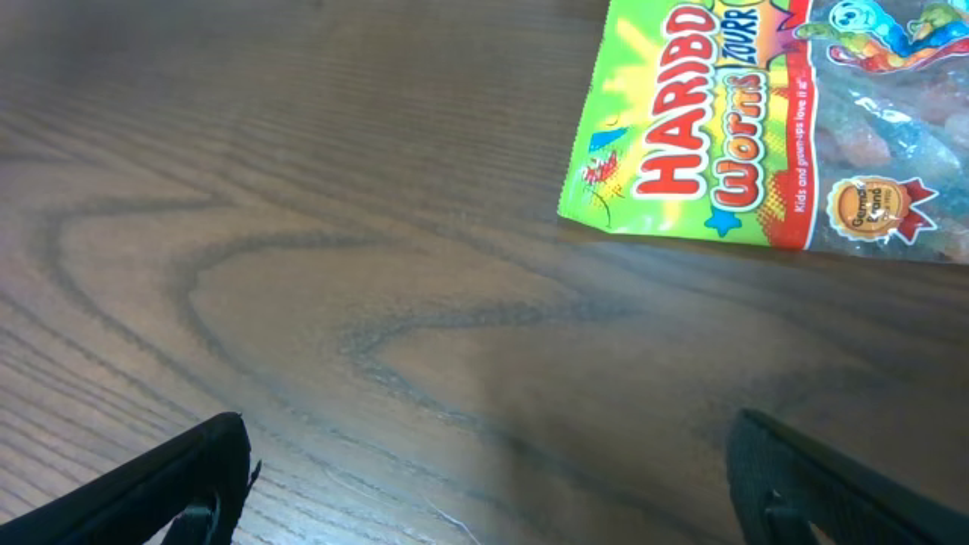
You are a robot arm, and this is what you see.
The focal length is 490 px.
How does the arm need to move the fingertips, in the gripper frame, to reach the Haribo bag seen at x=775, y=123?
=> Estimate: 4 inches right, 2 inches up and 5 inches forward.
